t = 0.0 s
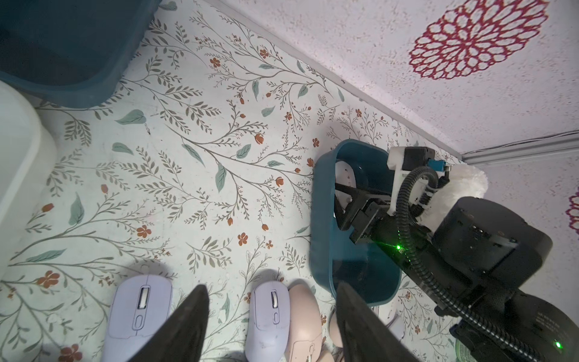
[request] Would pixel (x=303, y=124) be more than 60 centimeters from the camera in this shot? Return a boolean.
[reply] False
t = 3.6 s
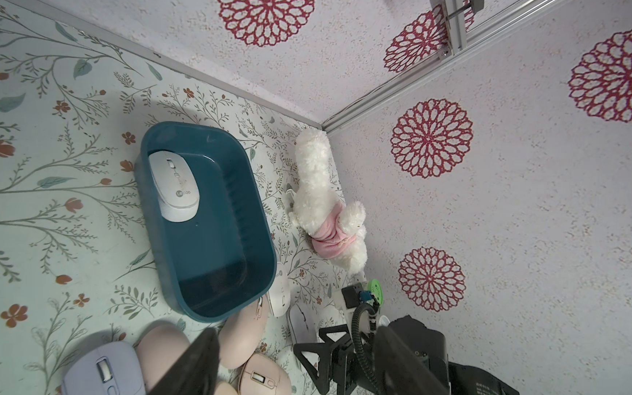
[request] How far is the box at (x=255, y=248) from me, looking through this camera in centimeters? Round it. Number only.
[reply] 39
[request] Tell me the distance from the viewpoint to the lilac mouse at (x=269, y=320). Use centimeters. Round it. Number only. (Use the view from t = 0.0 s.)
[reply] 27
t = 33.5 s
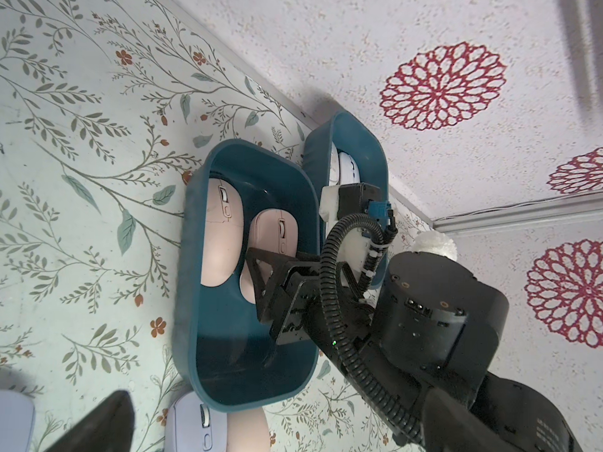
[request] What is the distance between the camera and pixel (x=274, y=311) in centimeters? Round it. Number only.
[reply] 27
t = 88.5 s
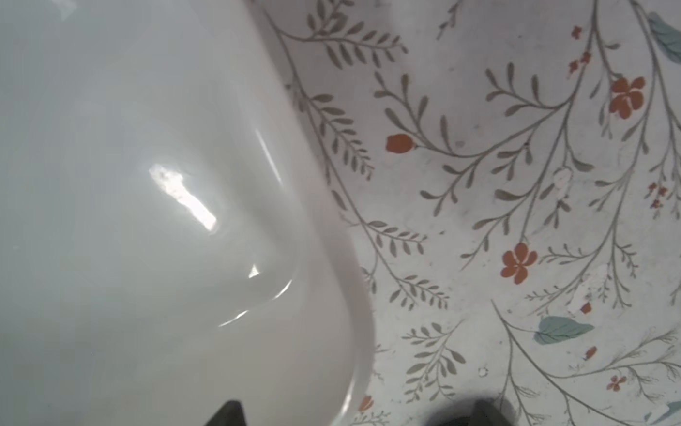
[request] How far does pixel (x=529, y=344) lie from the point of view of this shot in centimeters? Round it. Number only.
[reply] 16
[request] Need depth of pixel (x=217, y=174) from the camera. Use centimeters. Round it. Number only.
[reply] 12
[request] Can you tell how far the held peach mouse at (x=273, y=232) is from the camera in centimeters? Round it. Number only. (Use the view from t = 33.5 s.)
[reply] 35
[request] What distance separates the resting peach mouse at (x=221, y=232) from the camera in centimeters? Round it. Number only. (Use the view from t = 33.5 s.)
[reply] 31
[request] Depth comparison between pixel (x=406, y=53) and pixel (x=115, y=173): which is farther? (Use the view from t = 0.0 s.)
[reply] pixel (x=406, y=53)
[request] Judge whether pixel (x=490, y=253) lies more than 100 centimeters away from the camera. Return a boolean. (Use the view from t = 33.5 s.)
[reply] False
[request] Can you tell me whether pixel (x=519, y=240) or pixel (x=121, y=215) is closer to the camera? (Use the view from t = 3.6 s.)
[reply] pixel (x=121, y=215)
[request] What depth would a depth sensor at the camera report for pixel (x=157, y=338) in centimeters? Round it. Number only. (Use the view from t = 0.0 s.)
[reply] 6
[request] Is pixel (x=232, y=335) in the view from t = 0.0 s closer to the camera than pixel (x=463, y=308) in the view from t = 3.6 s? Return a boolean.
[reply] True
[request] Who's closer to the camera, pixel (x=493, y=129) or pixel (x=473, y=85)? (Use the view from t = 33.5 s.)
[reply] pixel (x=473, y=85)
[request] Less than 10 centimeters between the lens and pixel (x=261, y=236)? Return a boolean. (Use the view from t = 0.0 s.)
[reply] False
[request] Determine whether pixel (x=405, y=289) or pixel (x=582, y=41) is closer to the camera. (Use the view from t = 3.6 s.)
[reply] pixel (x=582, y=41)
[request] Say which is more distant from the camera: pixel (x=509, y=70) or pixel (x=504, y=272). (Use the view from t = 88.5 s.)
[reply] pixel (x=504, y=272)
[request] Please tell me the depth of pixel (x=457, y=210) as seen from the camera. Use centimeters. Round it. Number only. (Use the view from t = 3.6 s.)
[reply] 67
